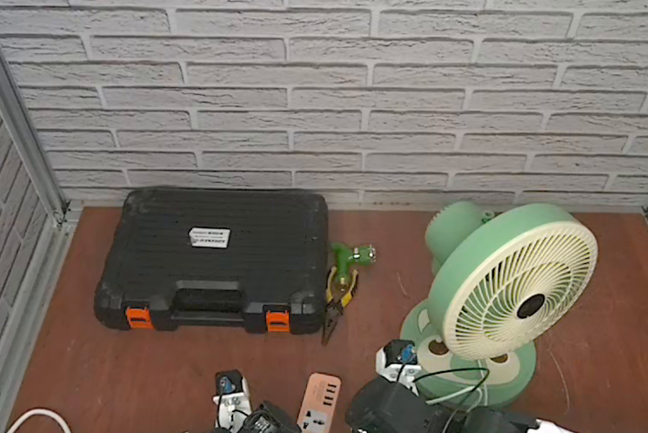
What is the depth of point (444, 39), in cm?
98.5
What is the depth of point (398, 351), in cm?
71.3
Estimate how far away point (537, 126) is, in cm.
112.9
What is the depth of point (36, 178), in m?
1.174
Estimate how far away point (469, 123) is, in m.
1.127
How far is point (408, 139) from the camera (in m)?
1.152
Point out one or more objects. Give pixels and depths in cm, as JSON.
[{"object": "black tool case", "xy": [195, 259], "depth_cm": 105.5}, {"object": "yellow black pliers", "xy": [335, 305], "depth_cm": 107.0}, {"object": "green hose nozzle", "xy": [364, 256], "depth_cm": 111.5}]
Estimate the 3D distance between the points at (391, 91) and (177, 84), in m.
0.361
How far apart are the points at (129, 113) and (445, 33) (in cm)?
55.5
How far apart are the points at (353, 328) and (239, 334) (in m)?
0.191
